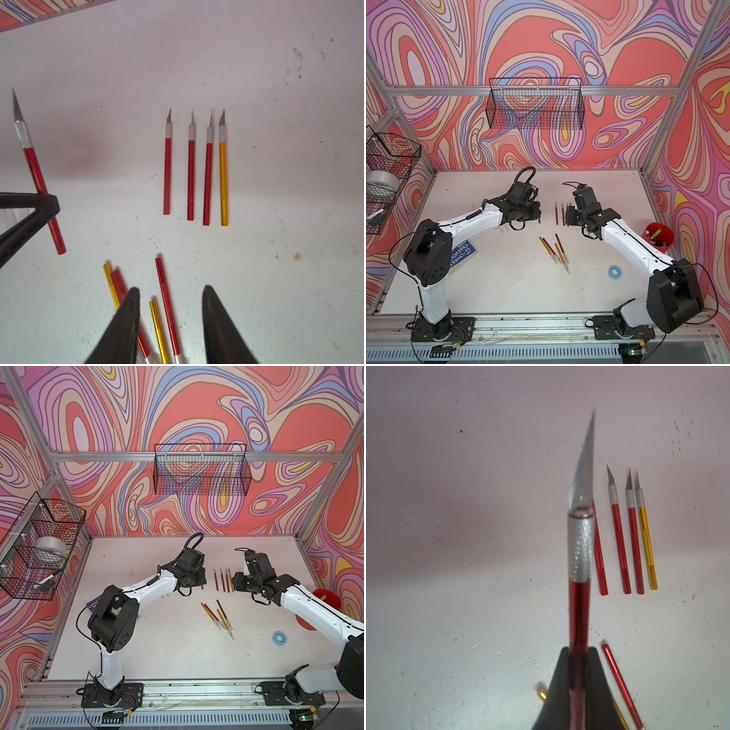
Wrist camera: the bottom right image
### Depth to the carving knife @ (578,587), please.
The carving knife @ (578,587) sits about 7.0 cm away.

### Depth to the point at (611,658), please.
The point at (611,658) sits about 20.6 cm away.

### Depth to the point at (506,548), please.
The point at (506,548) sits about 18.6 cm away.

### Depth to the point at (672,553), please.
The point at (672,553) sits about 24.7 cm away.

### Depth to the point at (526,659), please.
The point at (526,659) sits about 18.5 cm away.

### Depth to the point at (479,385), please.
The point at (479,385) sits about 18.9 cm away.

